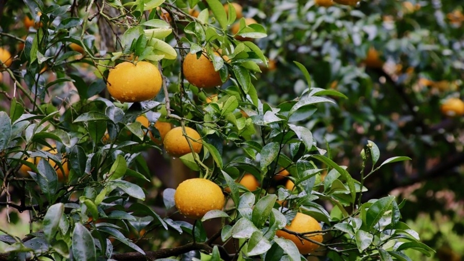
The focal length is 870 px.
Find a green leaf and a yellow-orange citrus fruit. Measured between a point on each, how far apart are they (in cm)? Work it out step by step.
Green leaf: pixel (308, 102), depth ≈ 112.9 cm
Yellow-orange citrus fruit: pixel (134, 81), depth ≈ 106.2 cm
Difference in the image plane ≈ 22.1 cm
Depth difference = 112.9 − 106.2 = 6.7 cm
Distance = √(difference in the image plane² + depth difference²) = √(22.1² + 6.7²) = 23.1 cm
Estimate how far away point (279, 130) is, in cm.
114.4
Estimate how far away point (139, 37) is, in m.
1.064
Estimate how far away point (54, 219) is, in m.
0.944
